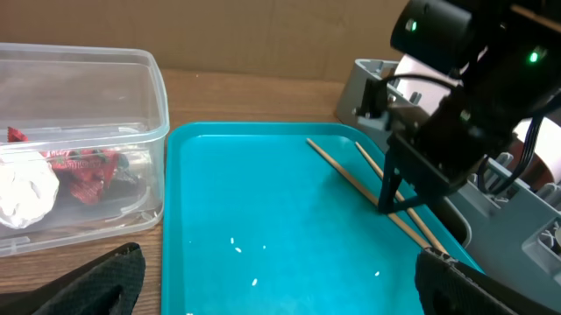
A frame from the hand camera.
What's the depth to the white napkin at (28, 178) (centimetres)? Digits only.
=> 22
Would the gripper have to move left or right to meet the white napkin?
=> left
